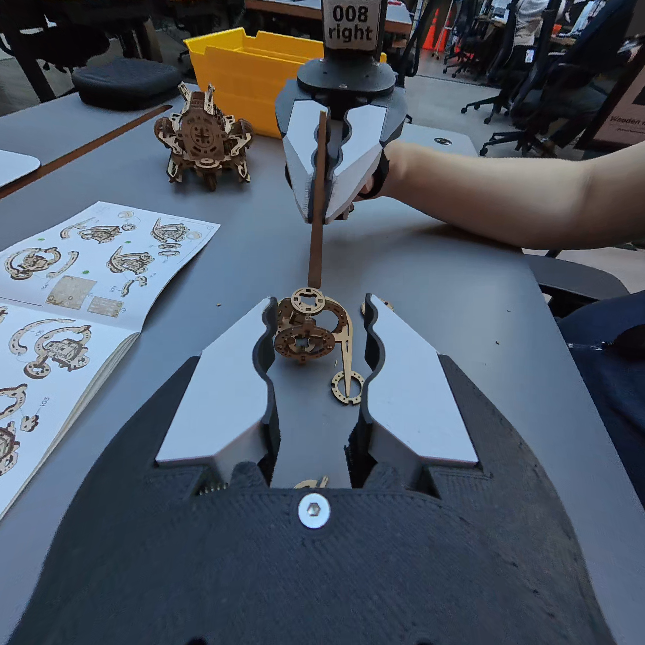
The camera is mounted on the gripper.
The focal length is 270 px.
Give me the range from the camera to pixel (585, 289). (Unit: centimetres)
about 44.8 centimetres
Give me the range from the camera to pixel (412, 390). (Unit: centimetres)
about 7.9 centimetres
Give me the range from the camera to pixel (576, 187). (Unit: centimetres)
about 28.8 centimetres
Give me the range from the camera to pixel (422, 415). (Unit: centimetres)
about 7.2 centimetres
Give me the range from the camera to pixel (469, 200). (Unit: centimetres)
about 29.5 centimetres
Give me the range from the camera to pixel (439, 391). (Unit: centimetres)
about 7.9 centimetres
